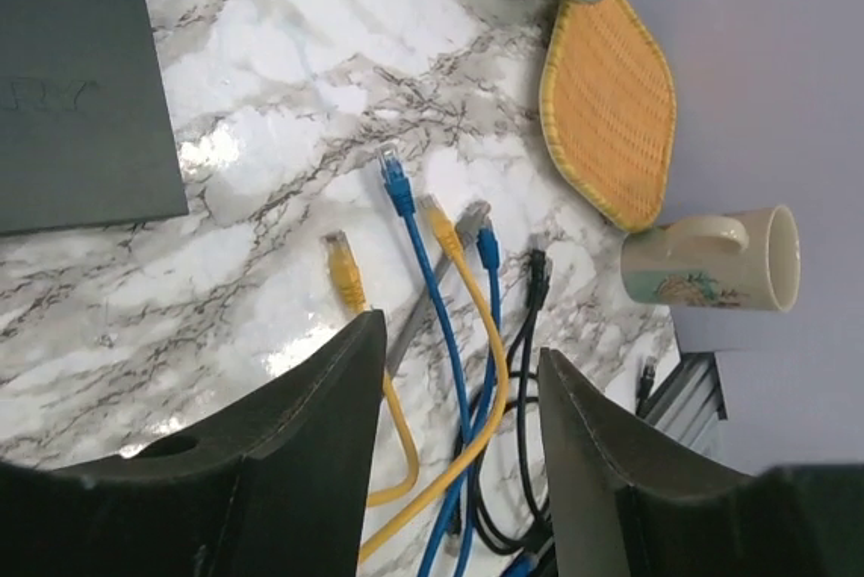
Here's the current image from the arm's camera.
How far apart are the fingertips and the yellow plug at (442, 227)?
23.5 centimetres.
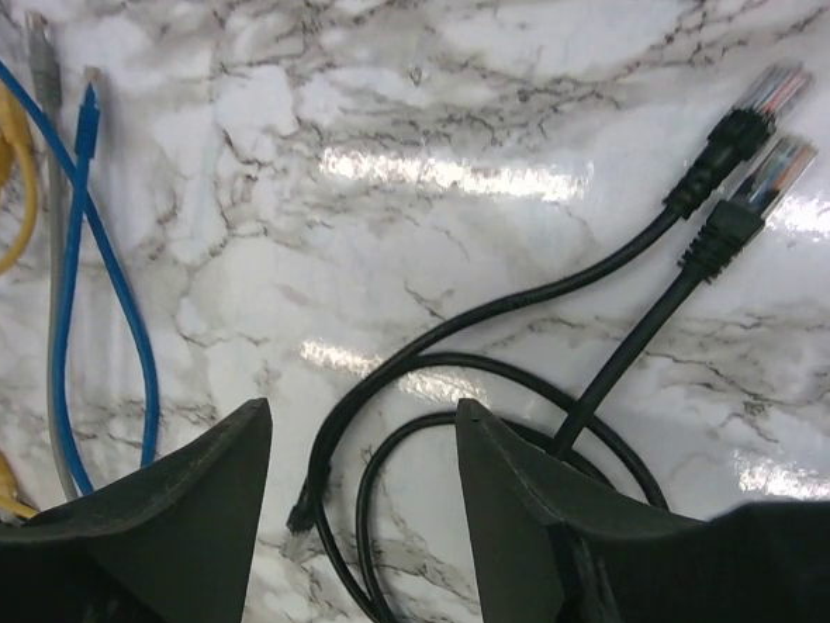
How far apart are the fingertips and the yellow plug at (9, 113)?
27.7 centimetres.
